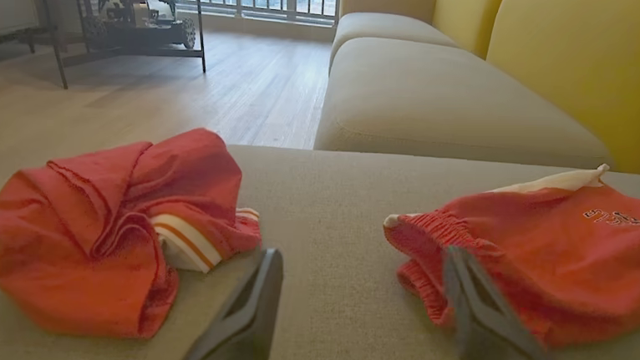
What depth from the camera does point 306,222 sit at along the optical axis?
365 millimetres

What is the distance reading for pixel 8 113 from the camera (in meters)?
1.660

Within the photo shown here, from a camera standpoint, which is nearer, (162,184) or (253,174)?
(162,184)

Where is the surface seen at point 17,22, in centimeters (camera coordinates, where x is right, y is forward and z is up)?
(-159.4, 228.8, 83.6)

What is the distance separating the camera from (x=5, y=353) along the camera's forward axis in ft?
0.814

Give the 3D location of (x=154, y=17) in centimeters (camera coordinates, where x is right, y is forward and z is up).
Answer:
(-104.5, 273.2, 103.3)

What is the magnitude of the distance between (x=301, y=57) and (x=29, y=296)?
271.0cm

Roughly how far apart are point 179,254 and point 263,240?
7.0cm

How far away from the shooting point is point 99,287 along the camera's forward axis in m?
0.265

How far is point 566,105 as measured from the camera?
93.4cm

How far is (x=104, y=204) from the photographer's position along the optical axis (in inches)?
11.43

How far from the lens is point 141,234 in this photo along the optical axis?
28.8 cm

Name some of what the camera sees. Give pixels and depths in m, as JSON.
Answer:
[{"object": "crumpled garment", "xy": [109, 233], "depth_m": 0.286}, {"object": "shorts", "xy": [560, 257], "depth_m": 0.287}]

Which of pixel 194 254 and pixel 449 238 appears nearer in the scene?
pixel 449 238

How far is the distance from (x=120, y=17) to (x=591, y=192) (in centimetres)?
286.6

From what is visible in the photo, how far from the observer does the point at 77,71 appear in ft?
7.223

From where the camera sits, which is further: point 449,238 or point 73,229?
point 73,229

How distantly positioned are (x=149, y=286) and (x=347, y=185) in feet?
0.728
